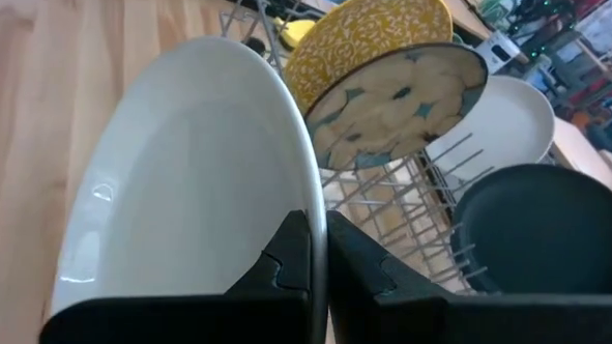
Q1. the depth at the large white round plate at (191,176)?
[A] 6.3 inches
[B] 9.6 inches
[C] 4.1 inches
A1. [A]

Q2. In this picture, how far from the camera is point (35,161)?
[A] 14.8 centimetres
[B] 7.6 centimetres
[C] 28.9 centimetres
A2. [C]

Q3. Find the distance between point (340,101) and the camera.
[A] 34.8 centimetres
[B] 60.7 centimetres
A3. [A]

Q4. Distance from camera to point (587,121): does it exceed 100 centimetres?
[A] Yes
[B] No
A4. [A]

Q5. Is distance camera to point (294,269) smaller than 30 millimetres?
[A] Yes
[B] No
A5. [B]

